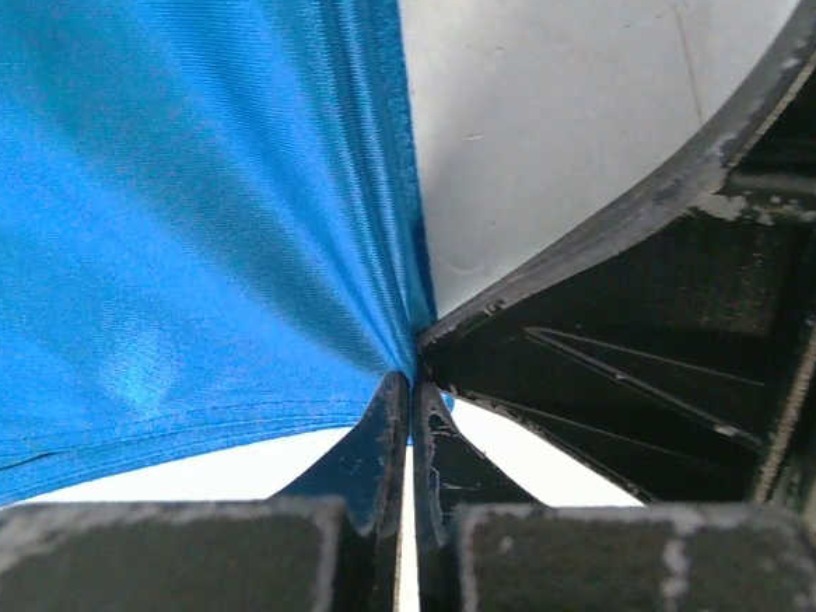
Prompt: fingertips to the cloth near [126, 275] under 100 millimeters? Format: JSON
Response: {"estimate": true}

